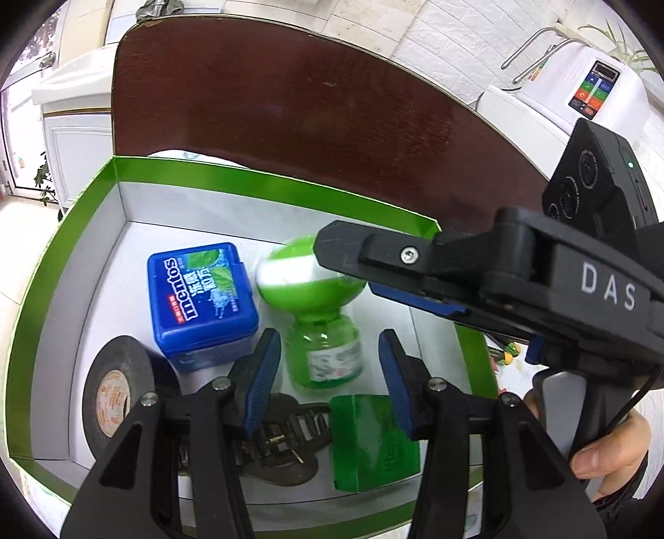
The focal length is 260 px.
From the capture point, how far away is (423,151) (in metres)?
0.24

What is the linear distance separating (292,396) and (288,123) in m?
0.23

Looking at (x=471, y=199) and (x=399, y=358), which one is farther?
(x=471, y=199)

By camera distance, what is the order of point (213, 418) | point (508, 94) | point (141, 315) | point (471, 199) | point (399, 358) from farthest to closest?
point (508, 94) → point (471, 199) → point (141, 315) → point (399, 358) → point (213, 418)

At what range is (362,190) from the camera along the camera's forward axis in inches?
10.94

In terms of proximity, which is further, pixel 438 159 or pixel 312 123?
pixel 438 159

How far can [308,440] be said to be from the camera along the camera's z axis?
0.428 ft

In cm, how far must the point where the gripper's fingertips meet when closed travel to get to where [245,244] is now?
12.1

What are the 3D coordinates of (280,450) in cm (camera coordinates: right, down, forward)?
(-3.1, 10.5, 12.0)

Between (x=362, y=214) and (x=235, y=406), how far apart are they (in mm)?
172

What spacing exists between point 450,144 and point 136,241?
1.026 ft

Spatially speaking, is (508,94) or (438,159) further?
(508,94)

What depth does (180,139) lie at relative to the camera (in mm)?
213

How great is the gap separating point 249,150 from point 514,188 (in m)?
0.33

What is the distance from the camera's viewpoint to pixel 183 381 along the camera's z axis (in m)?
0.12

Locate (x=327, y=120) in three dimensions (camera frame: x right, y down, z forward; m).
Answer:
(-0.006, -0.146, 0.215)

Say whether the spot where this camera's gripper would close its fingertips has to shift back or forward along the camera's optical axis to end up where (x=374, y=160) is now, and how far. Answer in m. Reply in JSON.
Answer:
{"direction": "forward", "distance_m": 0.118}

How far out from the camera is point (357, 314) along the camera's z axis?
21.2 centimetres

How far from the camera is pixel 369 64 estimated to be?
169mm

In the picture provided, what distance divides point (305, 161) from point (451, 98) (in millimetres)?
166

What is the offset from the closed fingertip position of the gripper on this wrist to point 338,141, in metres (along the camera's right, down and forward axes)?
(0.005, -0.165, 0.102)

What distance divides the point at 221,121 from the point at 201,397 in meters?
0.25

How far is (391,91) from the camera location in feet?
0.62

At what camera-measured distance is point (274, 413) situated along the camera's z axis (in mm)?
134

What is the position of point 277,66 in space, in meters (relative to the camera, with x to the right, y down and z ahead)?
(-0.050, -0.183, 0.169)

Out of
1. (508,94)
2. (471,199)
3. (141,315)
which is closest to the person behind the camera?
(141,315)

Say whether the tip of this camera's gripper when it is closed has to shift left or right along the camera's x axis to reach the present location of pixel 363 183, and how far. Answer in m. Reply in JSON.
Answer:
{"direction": "right", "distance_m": 0.033}
